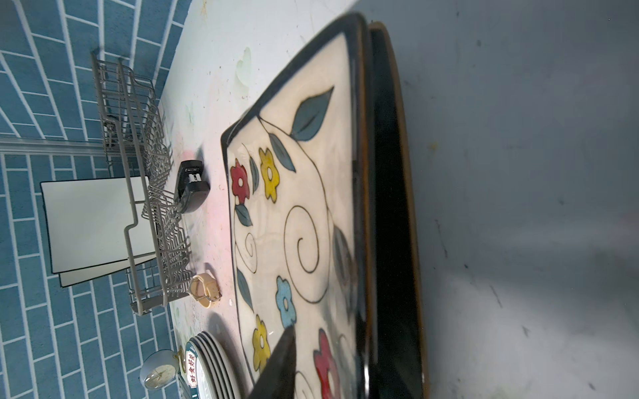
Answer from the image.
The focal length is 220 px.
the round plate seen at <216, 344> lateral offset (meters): left by 0.16
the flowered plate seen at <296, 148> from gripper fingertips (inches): 3
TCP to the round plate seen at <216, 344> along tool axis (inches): 6
